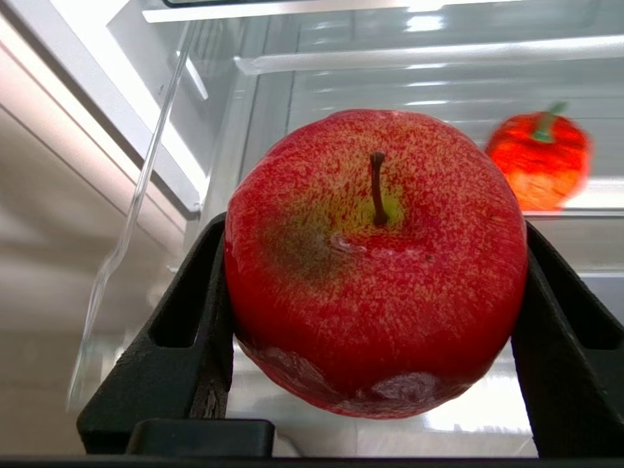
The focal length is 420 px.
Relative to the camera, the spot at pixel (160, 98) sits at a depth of 363 mm.
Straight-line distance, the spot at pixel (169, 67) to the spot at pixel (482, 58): 309 mm.
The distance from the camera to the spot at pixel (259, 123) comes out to 414 mm.
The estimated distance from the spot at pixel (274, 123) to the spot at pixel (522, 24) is 285 mm.
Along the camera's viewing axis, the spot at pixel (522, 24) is 428 mm out.
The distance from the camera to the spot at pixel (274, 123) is 418 mm.
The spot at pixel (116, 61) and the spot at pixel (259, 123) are 136 mm apart.
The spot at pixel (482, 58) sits 425 mm from the camera.
